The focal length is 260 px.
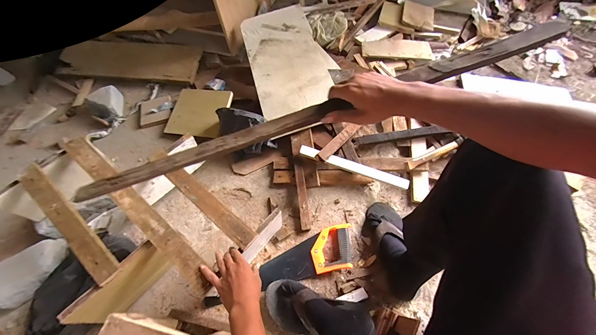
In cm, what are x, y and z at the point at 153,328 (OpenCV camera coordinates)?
(-26.5, 29.7, 47.1)

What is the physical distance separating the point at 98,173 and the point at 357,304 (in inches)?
29.08

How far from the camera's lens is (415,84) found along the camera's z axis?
1.247ft

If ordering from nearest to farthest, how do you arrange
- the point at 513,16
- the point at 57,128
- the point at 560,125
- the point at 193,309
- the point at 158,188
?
the point at 560,125, the point at 193,309, the point at 158,188, the point at 57,128, the point at 513,16

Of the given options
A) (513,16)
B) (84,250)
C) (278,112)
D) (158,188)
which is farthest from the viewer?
(513,16)

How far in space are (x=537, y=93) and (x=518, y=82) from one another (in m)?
0.093

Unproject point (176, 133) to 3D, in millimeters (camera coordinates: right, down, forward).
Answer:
(-446, -127, 946)

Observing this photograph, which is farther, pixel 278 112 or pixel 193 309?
pixel 278 112

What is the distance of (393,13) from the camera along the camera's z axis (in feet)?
3.781

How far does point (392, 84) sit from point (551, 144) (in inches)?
7.94

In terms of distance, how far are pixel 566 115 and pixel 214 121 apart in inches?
34.42

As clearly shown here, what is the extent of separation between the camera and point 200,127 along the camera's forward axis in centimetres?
92.6

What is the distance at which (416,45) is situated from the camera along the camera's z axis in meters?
1.075

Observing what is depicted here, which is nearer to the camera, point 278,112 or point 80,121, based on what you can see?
point 278,112

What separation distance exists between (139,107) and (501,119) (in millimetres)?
1156

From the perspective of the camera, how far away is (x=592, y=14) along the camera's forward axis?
1163 mm

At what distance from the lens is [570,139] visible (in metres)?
0.279

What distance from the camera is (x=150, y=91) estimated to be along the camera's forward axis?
1.082m

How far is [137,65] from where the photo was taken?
1.115 meters

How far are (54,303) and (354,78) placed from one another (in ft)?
2.983

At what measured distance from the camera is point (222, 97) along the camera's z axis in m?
0.952

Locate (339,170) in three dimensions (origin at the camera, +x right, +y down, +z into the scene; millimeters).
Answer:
(130, 10, 813)
